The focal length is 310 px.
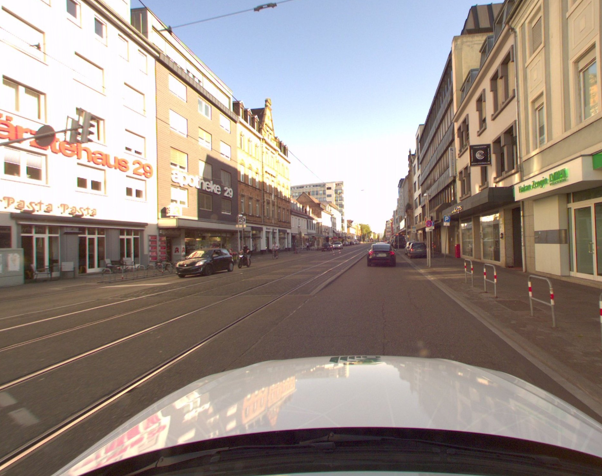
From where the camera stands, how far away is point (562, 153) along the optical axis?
9302 mm

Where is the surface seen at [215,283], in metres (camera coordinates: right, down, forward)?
(-3.26, 1.81, 13.18)

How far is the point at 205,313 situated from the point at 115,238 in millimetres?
17397

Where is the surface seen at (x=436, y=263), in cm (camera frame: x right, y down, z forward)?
(925, 171, 1984)

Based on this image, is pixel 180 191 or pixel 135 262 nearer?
pixel 135 262

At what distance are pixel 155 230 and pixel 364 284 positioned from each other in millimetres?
19394

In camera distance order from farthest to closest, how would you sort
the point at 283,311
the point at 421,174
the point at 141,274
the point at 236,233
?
the point at 421,174 → the point at 236,233 → the point at 141,274 → the point at 283,311

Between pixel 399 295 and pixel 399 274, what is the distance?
597 cm

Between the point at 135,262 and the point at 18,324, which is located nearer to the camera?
the point at 18,324

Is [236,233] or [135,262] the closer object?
[135,262]

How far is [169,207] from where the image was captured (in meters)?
25.6

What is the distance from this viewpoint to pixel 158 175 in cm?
2584

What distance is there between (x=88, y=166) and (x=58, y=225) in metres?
3.92

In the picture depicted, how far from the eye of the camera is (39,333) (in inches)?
259

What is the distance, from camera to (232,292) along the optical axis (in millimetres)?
10510

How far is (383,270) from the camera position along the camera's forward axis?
16776mm

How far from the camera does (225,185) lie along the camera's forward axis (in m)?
35.7

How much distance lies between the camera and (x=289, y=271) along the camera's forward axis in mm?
17019

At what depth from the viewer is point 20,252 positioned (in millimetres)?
16409

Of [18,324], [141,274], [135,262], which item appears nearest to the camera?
[18,324]

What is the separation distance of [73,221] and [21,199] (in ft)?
7.81

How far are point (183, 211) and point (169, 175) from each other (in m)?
3.28

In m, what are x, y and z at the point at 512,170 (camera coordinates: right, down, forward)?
(9.76, -3.05, 12.94)
